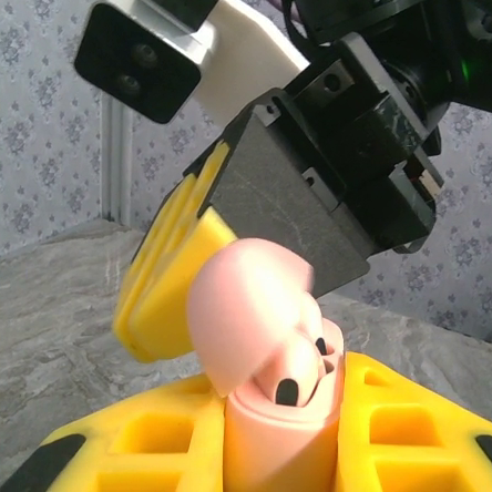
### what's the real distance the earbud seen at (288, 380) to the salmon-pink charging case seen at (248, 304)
0.014 m

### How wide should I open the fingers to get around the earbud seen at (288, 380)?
0.011 m

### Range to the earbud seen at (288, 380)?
0.070 m

